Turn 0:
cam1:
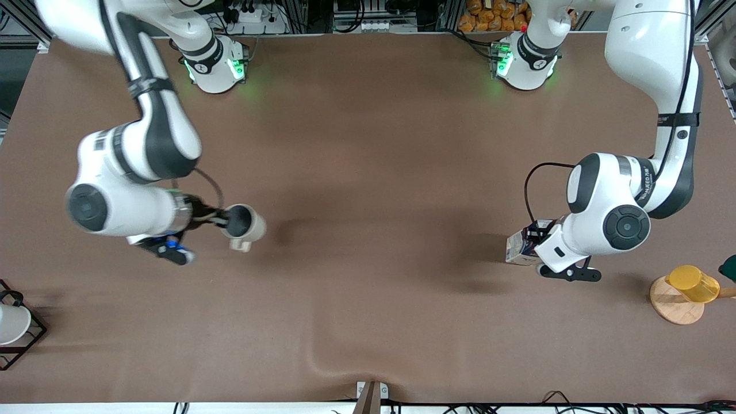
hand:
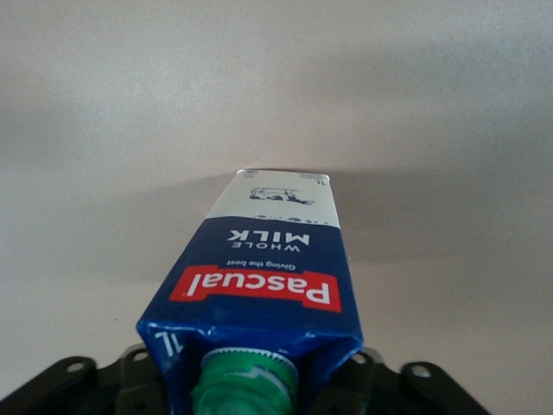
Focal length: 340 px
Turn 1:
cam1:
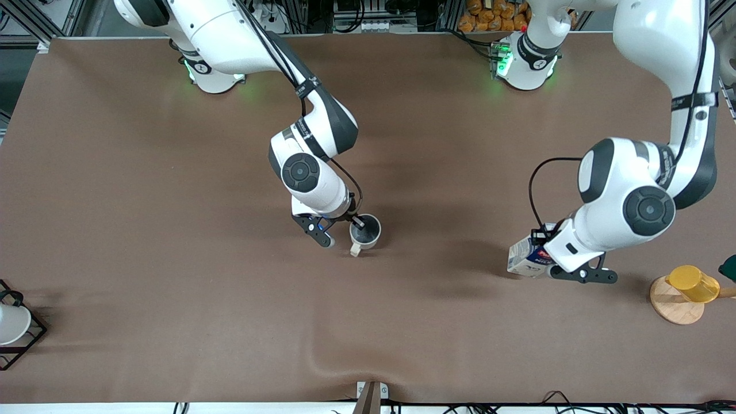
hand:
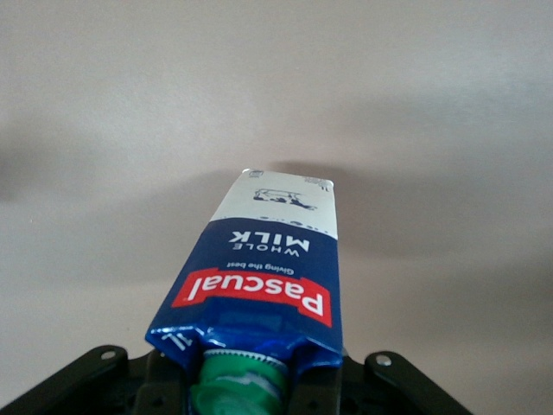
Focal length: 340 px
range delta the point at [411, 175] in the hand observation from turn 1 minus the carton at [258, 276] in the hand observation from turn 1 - 8.0 inches.
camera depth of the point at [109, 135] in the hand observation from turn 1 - 13.0 inches.
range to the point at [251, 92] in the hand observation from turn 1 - 12.3 inches.
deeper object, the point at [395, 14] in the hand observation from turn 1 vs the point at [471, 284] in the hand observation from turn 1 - The point at [471, 284] in the hand observation from turn 1.
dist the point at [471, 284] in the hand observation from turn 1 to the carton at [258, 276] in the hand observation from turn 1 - 12.6 inches.
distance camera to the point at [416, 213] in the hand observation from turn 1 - 13.3 inches.
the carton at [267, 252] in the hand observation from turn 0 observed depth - 5.2 inches.
